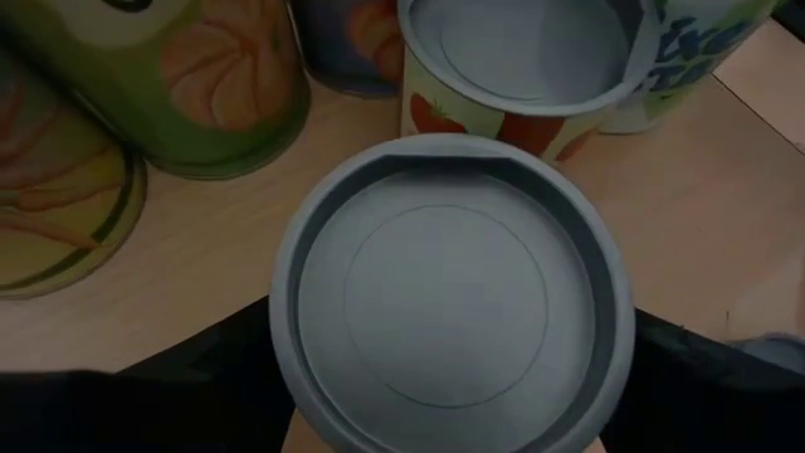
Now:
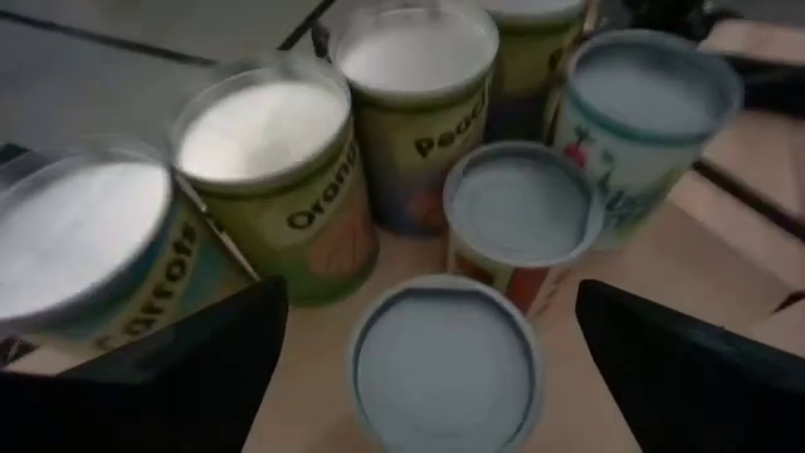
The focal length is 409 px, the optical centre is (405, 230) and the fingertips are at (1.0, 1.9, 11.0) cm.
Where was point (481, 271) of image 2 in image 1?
[450, 123]
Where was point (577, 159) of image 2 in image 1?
out of view
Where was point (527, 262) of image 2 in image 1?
[528, 107]
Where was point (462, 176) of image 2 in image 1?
out of view
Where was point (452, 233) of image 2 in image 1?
[408, 60]
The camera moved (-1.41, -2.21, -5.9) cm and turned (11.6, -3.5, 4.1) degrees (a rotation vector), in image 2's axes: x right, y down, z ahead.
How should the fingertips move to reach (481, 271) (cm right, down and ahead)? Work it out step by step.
Match in image 1: (450, 123)
Lens distortion: small
Without the rotation = (450, 123) rotated by (-11.6, 3.5, -4.1) degrees = (469, 204)
Parallax in y = 204 - 271 = -67 px
Pixels from centre = 204 - 230 = -26 px
Depth = (focal length * move down - pixels from centre * move ahead) / parallax = (409 * (-2.21) - (-26) * (-5.9)) / (-67) = (-903.89 - 153.4) / (-67) = -1057.29 / (-67) = 15.8 cm
Right of the camera = (x - centre x) * depth / focal length = (481 - 405) * 15.8 / 409 = 2.9 cm
Down from the camera = (y - centre y) * depth / focal length = (271 - 230) * 15.8 / 409 = 1.6 cm
From the fingertips = (right, down, depth) - fingertips = (2.9, 1.6, 15.8) - (1.0, 1.9, 11.0) = (1.9, -0.3, 4.8) cm
Between the fingers? no
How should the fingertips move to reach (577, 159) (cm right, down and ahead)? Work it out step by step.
Match in image 1: out of view, so can't triangulate
Estimated depth: about 17.3 cm
Right of the camera: about 7.4 cm
Down from the camera: about -3.1 cm
From the fingertips = (right, down, depth) - fingertips = (7.4, -3.1, 17.3) - (1.0, 1.9, 11.0) = (6.4, -5.0, 6.3) cm
Between the fingers? no
